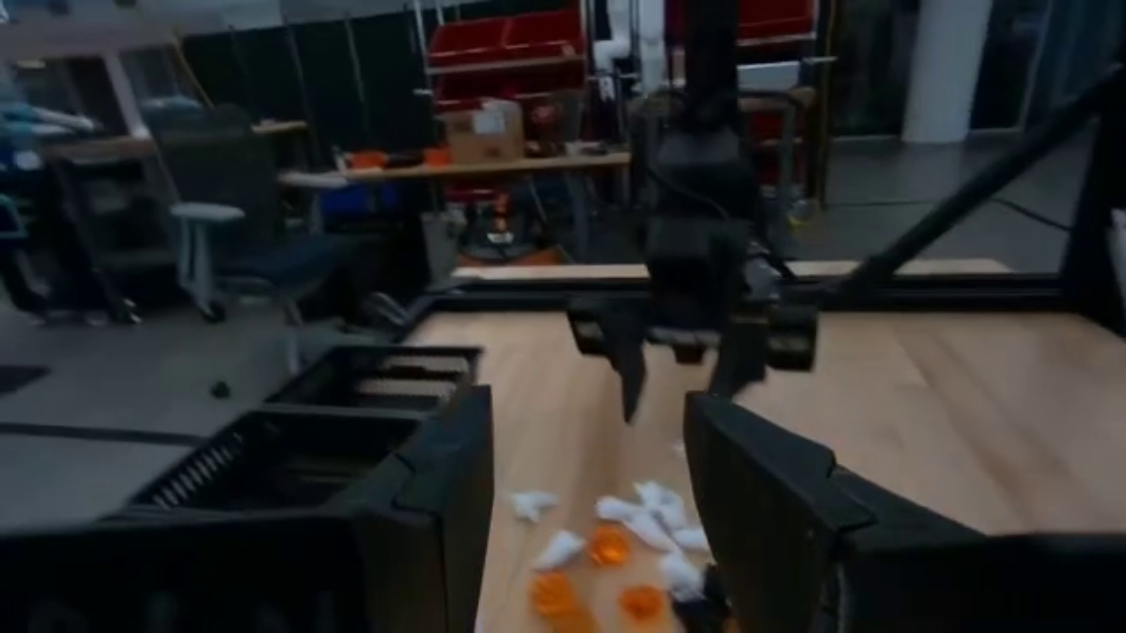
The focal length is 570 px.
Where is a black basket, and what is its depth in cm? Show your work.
Location: (365, 380)
Endpoints: (291, 381), (474, 381)
Apparent size = 474 - 291 = 183 px
Physical size: about 15.6 cm
Distance = focal length * physical size / apparent size = 570 * 15.6 / 183 = 48.6 cm
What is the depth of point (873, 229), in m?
3.26
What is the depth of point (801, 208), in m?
3.64
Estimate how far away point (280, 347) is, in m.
2.78
